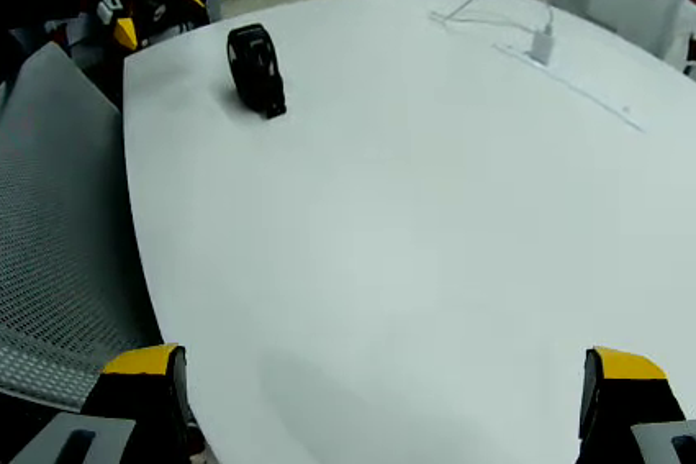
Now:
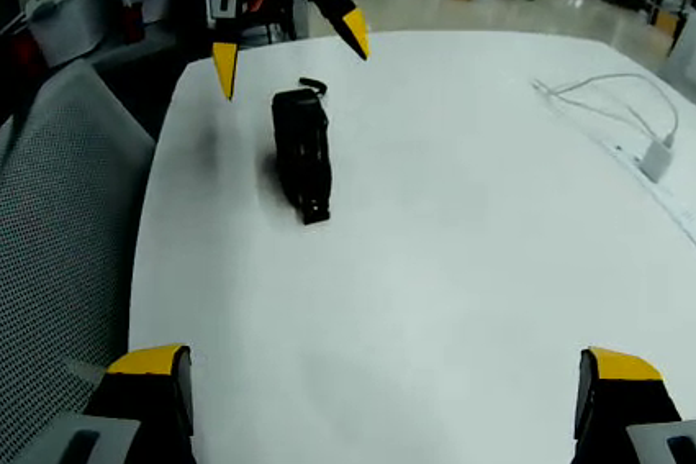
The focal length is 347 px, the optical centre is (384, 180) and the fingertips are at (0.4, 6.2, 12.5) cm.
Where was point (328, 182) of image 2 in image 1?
[281, 86]
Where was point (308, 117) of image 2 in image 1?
[260, 38]
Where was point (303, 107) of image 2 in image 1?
[255, 33]
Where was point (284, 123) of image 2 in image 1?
[240, 49]
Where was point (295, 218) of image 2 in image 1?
[259, 117]
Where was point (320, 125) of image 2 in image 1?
[269, 44]
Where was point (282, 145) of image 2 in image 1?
[240, 68]
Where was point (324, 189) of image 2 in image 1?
[279, 90]
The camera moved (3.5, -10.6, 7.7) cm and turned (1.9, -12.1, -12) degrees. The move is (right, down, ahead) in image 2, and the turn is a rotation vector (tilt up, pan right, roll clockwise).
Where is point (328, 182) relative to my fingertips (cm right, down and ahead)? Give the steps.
Match in image 1: (281, 86)
Lens distortion: too large to triangulate
Depth by eye ≈ 30.5 cm
Right of the camera = (x − centre x) × depth / focal length = (328 − 384) × 30.5 / 347 = -4.9 cm
Down from the camera = (y − centre y) × depth / focal length = (182 − 180) × 30.5 / 347 = 0.2 cm
Offset = (right, down, depth) − fingertips = (-4.9, 0.2, 30.5) − (0.4, 6.2, 12.5) = (-5.3, -6.0, 18.0) cm
If I closed now, would that point be between the fingertips? no
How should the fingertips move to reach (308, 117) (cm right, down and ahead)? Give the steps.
Match in image 1: (260, 38)
Lens distortion: too large to triangulate
Depth by eye ≈ 28.9 cm
Right of the camera ≈ -6.5 cm
Down from the camera ≈ -5.4 cm
Offset = (right, down, depth) − fingertips = (-6.5, -5.4, 28.9) − (0.4, 6.2, 12.5) = (-6.9, -11.6, 16.4) cm
If I closed now, would that point be between the fingertips? no
